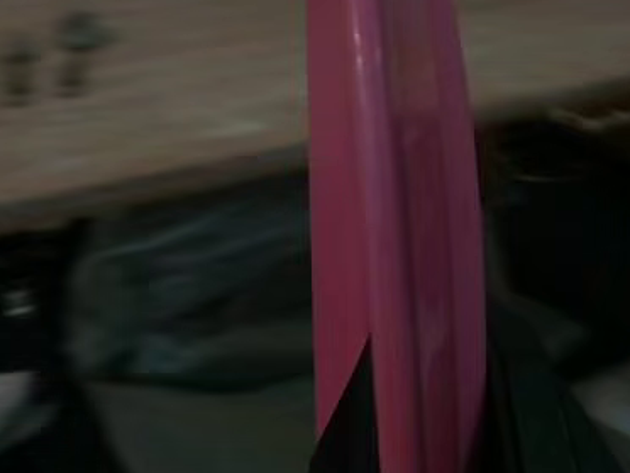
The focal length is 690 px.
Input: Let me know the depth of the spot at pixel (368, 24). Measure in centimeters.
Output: 6.3
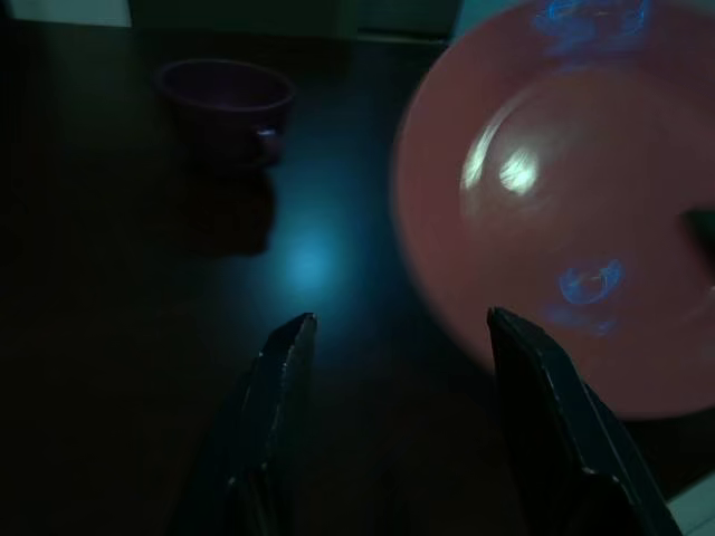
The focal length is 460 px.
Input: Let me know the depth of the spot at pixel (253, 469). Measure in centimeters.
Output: 6.5
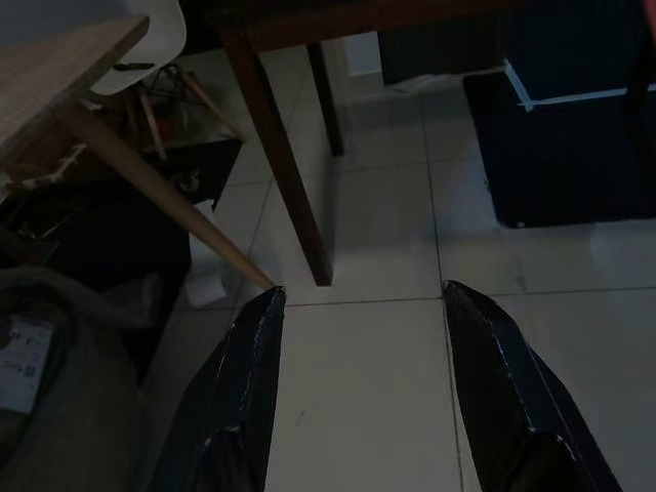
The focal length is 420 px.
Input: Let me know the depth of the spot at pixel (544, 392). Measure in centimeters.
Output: 7.1
